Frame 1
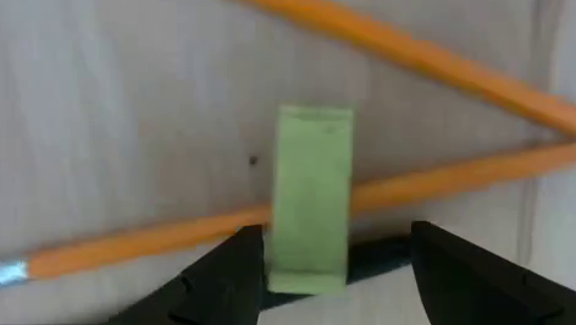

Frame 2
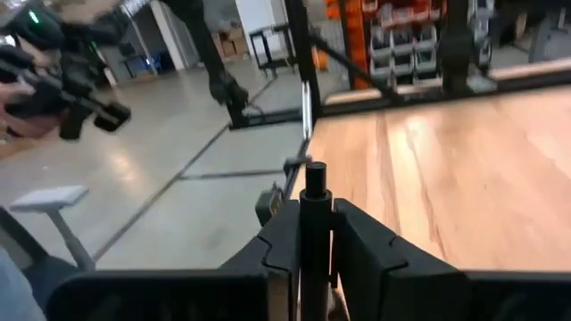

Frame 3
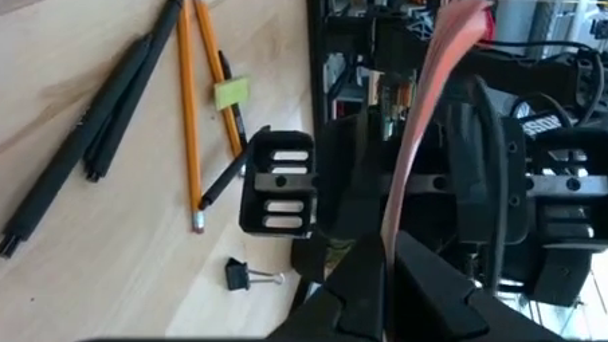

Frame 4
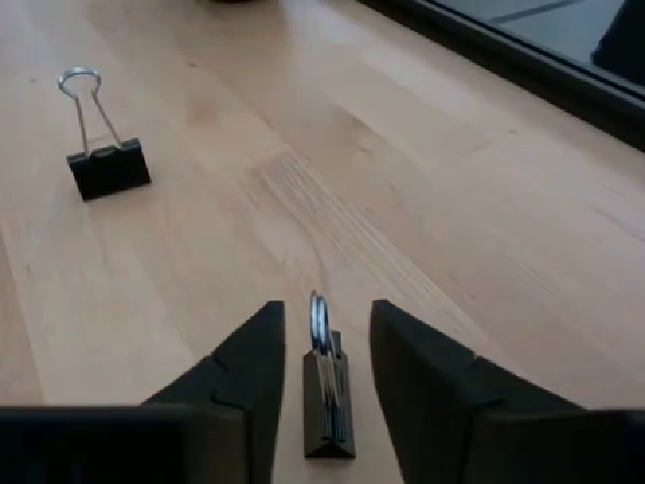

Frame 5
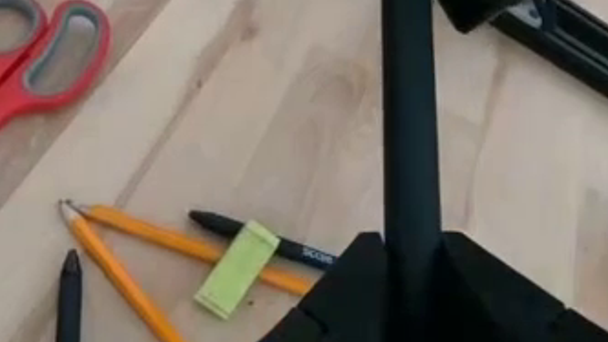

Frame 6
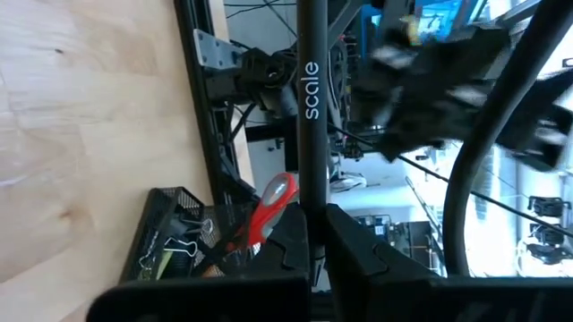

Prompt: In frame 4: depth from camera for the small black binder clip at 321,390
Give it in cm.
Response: 13.4

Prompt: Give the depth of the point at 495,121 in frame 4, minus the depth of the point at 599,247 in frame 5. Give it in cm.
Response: -16.2

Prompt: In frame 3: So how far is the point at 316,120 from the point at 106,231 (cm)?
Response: 49.6

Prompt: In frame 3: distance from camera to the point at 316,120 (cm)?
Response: 71.8

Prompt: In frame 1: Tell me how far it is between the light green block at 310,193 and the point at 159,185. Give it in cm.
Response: 4.4

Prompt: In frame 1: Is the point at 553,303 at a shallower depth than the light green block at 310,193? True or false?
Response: True.

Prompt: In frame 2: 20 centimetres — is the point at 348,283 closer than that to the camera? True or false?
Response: True.

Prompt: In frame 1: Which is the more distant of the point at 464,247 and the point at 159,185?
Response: point at 159,185

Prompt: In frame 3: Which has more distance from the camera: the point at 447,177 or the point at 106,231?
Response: point at 106,231

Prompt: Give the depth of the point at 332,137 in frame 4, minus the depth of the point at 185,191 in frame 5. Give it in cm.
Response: -8.8

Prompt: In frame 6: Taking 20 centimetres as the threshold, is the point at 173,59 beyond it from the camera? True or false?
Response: True.

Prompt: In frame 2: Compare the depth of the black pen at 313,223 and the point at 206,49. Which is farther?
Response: point at 206,49

